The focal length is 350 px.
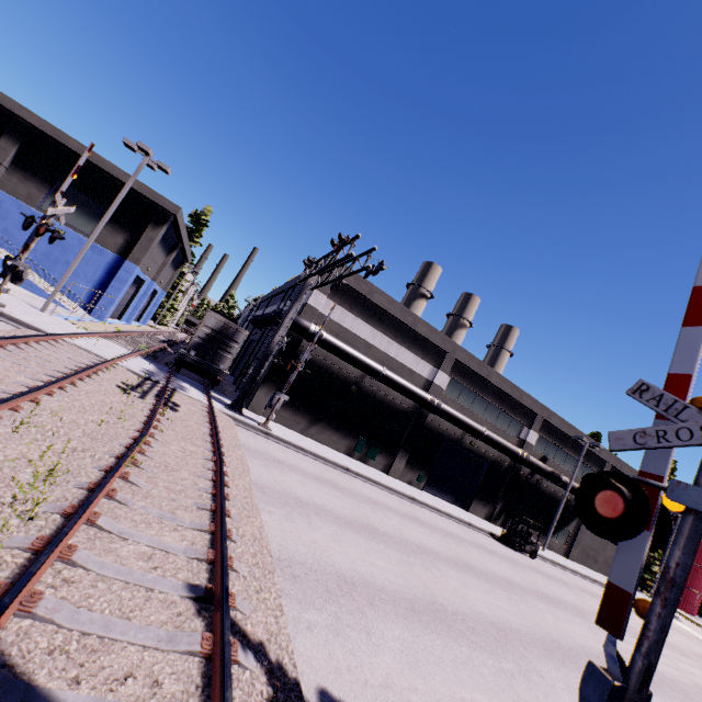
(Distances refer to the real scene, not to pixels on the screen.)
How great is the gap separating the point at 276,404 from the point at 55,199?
1274cm

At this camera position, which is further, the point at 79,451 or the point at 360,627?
the point at 79,451

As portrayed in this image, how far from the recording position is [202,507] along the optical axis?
7059 millimetres

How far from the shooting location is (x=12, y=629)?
10.2 feet

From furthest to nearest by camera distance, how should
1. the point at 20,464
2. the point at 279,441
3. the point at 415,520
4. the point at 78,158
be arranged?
1. the point at 78,158
2. the point at 279,441
3. the point at 415,520
4. the point at 20,464

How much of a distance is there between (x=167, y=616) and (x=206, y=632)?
1.68 feet

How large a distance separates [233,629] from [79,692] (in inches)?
70.7

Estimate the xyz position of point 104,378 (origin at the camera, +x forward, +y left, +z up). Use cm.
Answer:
(1215, 852, -97)

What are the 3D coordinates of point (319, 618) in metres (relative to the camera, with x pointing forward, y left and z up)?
(5.85, 0.52, -4.45)

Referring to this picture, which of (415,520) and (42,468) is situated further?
(415,520)

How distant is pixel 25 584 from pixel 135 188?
30684mm

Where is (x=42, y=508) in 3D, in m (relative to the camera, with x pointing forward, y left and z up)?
(4.77, 4.20, -2.14)

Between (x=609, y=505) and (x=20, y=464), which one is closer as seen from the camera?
(x=609, y=505)

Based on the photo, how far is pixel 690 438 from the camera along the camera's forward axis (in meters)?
3.74

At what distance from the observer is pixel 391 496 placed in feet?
63.9

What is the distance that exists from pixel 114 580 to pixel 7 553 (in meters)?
1.13

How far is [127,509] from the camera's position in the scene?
5.75 meters

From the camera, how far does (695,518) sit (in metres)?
3.48

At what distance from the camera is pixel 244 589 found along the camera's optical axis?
5301mm

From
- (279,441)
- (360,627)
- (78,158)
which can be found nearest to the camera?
(360,627)

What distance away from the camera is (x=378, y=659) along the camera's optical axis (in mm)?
5594

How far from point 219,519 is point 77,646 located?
3.46 meters

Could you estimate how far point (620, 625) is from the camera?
11.7 ft
